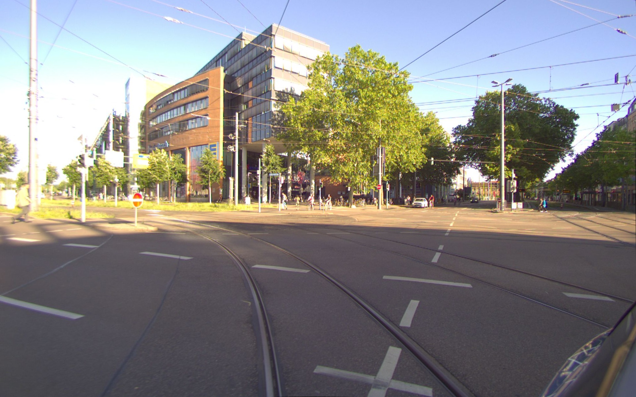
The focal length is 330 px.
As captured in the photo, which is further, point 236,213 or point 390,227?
point 236,213

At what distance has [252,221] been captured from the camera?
17672mm

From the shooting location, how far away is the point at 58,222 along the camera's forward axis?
1382 centimetres

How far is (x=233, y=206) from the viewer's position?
3149 centimetres

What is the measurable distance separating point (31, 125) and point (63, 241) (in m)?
15.8

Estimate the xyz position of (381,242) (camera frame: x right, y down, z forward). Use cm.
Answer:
(217, 145, 1048)

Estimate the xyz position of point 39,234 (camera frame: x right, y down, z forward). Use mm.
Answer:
(-8525, 1198, 10211)

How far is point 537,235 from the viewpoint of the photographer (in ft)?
42.4

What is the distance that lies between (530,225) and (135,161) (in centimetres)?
5178

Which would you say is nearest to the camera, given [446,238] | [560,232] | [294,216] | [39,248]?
[39,248]

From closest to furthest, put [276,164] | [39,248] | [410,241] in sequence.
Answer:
[39,248] < [410,241] < [276,164]

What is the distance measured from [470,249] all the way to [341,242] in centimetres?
367

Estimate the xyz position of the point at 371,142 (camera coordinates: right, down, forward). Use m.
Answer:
(8.52, -7.41, 48.17)

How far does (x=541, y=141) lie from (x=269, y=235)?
200ft

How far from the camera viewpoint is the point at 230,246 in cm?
932

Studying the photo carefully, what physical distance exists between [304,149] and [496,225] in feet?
86.2

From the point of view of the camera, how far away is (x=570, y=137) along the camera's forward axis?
5637cm

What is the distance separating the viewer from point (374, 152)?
1824 inches

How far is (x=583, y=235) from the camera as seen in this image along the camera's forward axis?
1310 centimetres

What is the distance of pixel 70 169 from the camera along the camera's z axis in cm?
4900

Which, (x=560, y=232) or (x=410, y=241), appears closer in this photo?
(x=410, y=241)

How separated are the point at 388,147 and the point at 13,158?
132ft

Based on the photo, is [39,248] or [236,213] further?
[236,213]
